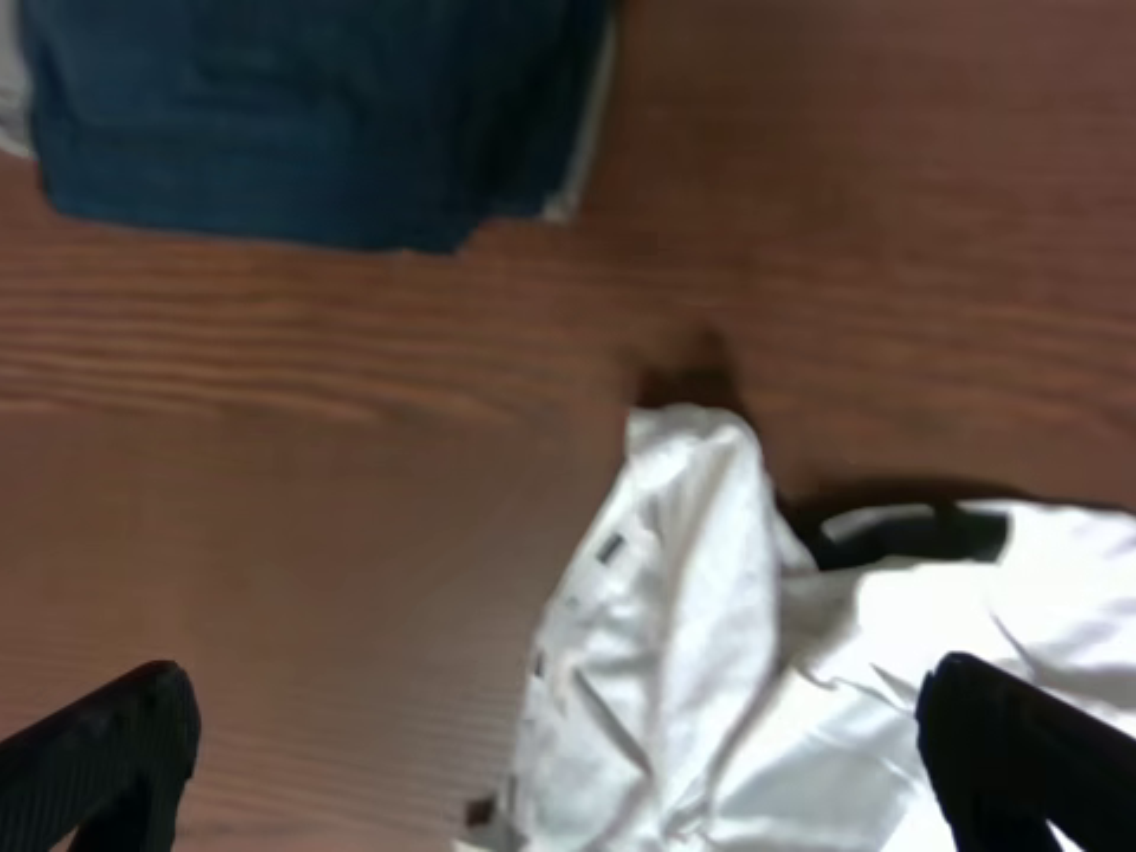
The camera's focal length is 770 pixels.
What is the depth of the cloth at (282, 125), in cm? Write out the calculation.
Physical size ≈ 22.8 cm
Endpoints: (29, 125), (578, 125)
Size in the image = 578 − 29 = 549 px
Depth = focal length × physical size ÷ size in the image = 770 × 22.8 ÷ 549 = 32.0 cm
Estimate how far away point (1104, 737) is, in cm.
7.4
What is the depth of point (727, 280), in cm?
33.1
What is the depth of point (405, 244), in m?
0.296
